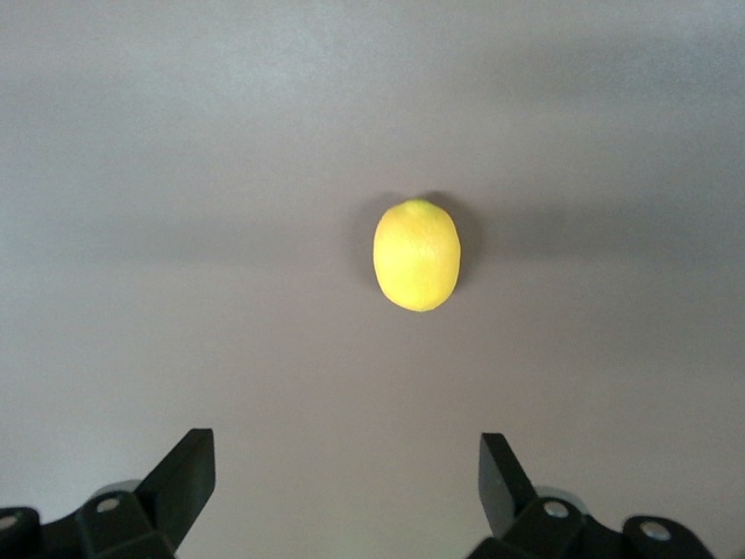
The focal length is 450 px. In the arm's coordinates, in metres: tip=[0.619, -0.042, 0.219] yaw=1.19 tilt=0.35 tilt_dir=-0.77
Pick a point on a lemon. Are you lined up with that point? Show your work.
Lemon: at (417, 243)
Where the gripper would land: (393, 280)
Offset right in the picture: about 0.016 m
Offset up in the picture: about 0.027 m
Picture right, in the arm's axes = (cos(yaw), sin(yaw)) = (cos(1.19), sin(1.19)) = (0.372, 0.928)
Picture up, in the arm's axes = (-sin(yaw), cos(yaw)) = (-0.928, 0.372)
Move = offset right * picture right + offset up * picture up = 0.016 * (0.372, 0.928) + 0.027 * (-0.928, 0.372) = (-0.019, 0.025) m
Target = tip + move = (0.619, -0.042) + (-0.019, 0.025) = (0.600, -0.017) m
Length of the move = sqrt((-0.019)^2 + 0.025^2) = 0.031 m
Lined up (within 0.02 m)? 0.031 >= 0.02, so no
